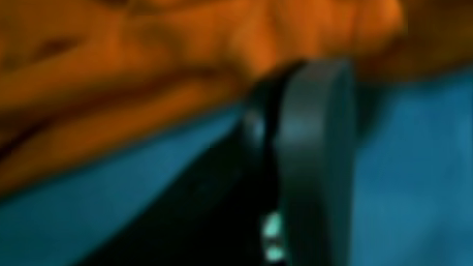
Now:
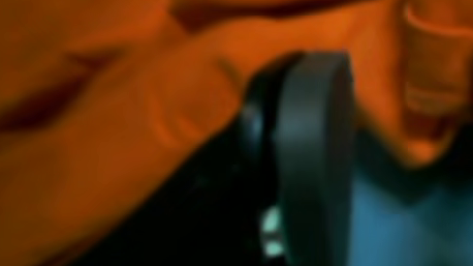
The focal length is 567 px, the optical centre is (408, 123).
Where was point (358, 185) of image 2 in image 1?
hidden
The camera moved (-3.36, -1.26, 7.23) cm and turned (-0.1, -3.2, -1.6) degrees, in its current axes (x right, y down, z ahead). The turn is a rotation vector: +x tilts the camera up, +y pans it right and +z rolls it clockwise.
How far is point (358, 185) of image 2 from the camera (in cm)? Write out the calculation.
Match in image 1: hidden, so can't triangulate
Estimated depth ≈ 17.5 cm
